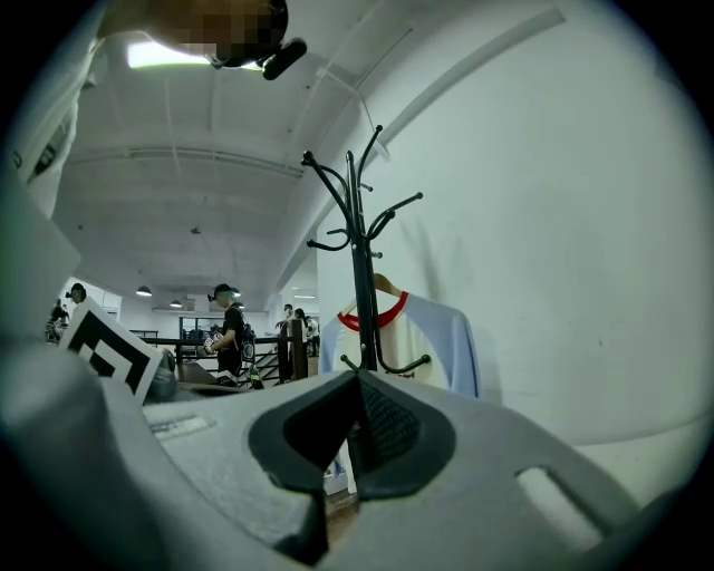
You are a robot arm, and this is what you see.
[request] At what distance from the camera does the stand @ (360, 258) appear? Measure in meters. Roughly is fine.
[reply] about 0.43 meters
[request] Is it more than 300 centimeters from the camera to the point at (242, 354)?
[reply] no
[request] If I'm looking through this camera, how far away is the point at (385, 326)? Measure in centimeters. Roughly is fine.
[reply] about 44 centimeters
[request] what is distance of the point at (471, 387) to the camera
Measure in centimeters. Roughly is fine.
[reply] about 29 centimeters
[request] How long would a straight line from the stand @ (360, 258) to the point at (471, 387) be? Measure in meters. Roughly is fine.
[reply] about 0.40 meters
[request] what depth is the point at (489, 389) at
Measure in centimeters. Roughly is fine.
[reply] about 37 centimeters
